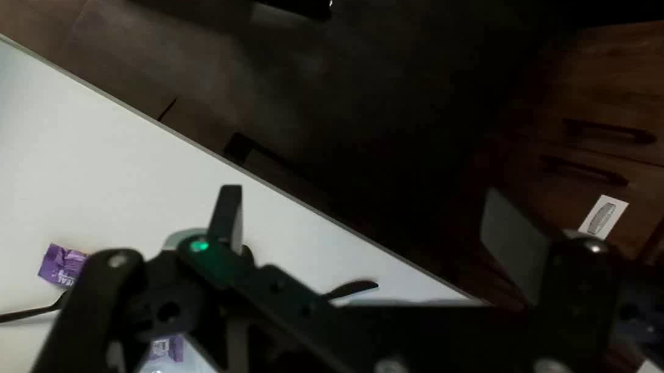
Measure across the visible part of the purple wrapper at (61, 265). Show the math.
Physical size ~ 4.4 cm
Opposite edges: (54, 284), (68, 249)
Size in the image = sqrt((68 - 54)**2 + (284 - 249)**2) = 38 px
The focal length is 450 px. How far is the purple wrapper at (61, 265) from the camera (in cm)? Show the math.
Depth = focal length * physical size / size in the image = 450 * 4.4 / 38 = 52.1 cm
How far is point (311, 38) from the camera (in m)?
1.418
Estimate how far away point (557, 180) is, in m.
1.193
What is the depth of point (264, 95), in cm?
142.3
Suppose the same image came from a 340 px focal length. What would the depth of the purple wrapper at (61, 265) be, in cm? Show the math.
Depth = focal length * physical size / size in the image = 340 * 4.4 / 38 = 39.4 cm
